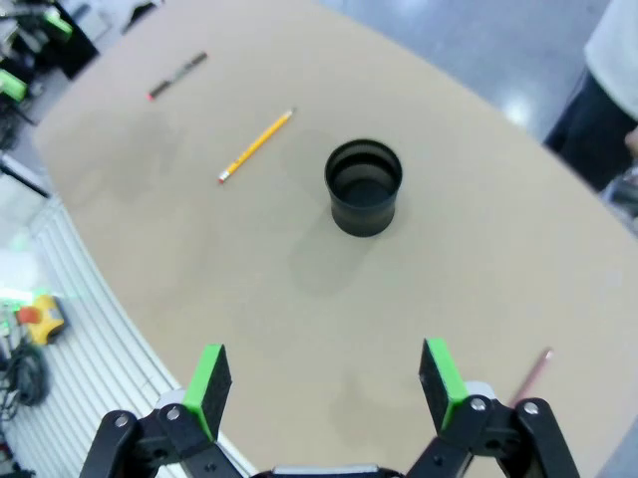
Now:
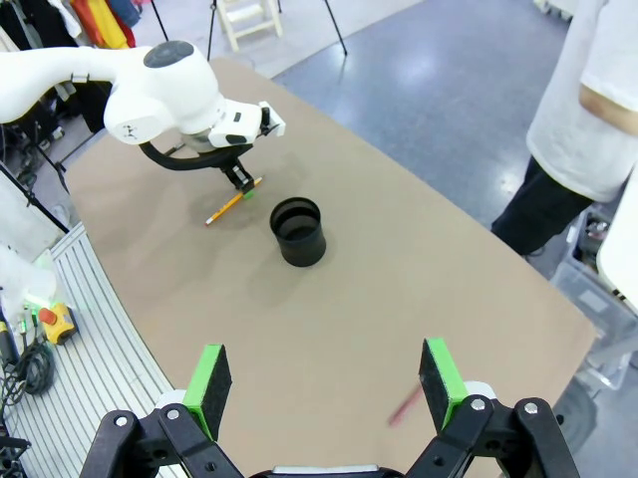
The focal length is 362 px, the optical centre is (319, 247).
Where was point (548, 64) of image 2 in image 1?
out of view
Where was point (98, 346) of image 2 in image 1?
[94, 340]
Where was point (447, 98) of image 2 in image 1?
[464, 25]
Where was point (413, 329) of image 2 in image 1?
[511, 315]
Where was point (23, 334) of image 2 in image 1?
[7, 336]
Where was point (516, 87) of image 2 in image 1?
[536, 18]
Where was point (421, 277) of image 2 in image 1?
[516, 245]
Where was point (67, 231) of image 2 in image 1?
[48, 200]
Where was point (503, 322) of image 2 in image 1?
[605, 301]
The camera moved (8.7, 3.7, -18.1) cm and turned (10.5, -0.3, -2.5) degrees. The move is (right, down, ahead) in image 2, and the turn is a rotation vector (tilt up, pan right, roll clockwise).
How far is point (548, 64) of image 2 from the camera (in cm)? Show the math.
In image 1: out of view, so can't triangulate
Depth ≈ 226.8 cm
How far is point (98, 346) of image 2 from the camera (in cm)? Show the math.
In image 1: (94, 340)
Lens distortion: too large to triangulate
Depth ≈ 74.5 cm
